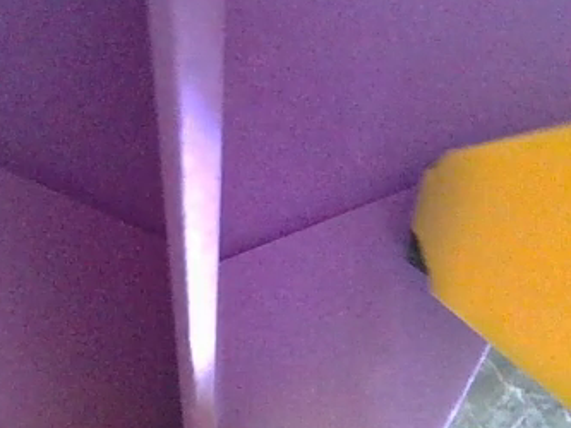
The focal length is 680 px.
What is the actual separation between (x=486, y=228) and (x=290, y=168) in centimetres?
3.1

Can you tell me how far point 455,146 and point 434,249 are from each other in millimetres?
31

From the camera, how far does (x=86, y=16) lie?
0.08 m

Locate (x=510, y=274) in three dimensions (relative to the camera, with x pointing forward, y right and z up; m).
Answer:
(0.073, 0.023, -0.006)

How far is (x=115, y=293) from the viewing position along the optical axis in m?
0.09

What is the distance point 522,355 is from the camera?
0.228ft

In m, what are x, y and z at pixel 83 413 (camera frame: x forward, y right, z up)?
(0.088, -0.027, -0.027)

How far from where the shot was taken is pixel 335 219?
10.2 centimetres

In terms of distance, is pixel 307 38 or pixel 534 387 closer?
pixel 307 38

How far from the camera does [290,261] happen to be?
0.10 meters

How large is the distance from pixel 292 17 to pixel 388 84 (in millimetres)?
18

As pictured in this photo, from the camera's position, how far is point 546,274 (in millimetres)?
69

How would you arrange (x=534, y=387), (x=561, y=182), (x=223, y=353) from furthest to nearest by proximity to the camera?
(x=534, y=387)
(x=223, y=353)
(x=561, y=182)

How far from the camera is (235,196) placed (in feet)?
0.32

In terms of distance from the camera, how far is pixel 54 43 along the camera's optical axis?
0.08 meters

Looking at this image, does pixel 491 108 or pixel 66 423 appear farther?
pixel 491 108

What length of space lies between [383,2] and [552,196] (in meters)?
0.05

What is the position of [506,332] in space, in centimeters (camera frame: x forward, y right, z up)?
(7.2, 2.2, -1.2)

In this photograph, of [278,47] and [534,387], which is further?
[534,387]

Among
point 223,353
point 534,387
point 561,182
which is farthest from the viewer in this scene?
point 534,387

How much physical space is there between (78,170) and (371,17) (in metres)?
0.05

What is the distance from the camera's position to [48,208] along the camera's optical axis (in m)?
0.08

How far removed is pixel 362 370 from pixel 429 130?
39 millimetres
